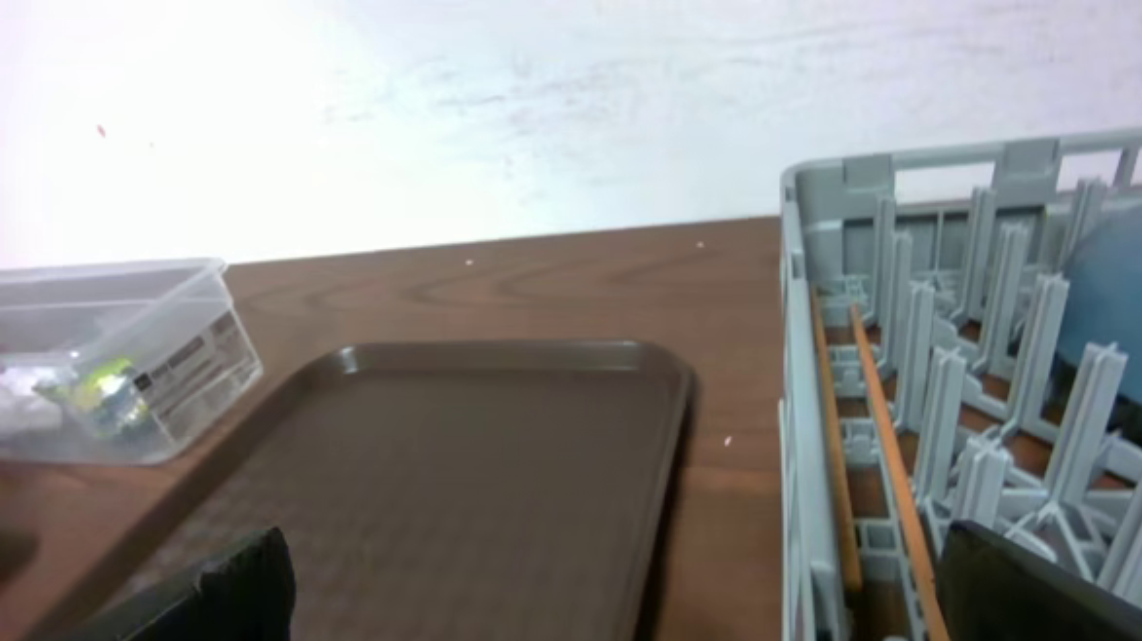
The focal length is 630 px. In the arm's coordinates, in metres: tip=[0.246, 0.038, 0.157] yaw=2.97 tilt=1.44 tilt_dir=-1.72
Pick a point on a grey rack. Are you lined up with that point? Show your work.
Grey rack: at (801, 388)
Spot straight below the gripper: below the image
Gap right in the image ≈ 0.053 m
Gap up in the image ≈ 0.122 m
Image right, in the arm's axes = (cos(yaw), sin(yaw)) = (cos(2.97), sin(2.97)) = (-0.985, 0.171)
Image up, in the arm's axes = (-sin(yaw), cos(yaw)) = (-0.171, -0.985)
Move = gap right × image right + gap up × image up = 0.053 × (-0.985, 0.171) + 0.122 × (-0.171, -0.985) = (-0.073, -0.111) m
Goal = tip + move = (0.246, 0.038) + (-0.073, -0.111) = (0.173, -0.073) m
Distance to move = √((-0.073)² + (-0.111)²) = 0.133 m
Lined up (within 0.02 m)? 0.133 ≥ 0.02, so no
